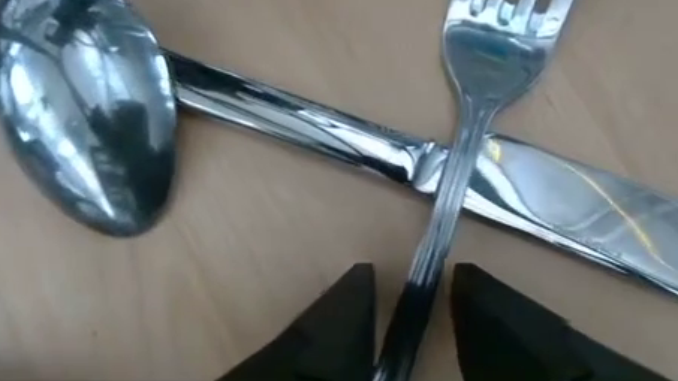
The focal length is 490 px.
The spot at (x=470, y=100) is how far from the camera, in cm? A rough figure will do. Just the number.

10

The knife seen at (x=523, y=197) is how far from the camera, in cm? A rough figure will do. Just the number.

10

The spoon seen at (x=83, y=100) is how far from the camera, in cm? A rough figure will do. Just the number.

11

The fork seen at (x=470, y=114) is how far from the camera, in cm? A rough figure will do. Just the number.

10

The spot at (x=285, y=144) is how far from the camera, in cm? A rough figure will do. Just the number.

11

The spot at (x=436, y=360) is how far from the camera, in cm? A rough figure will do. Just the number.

10

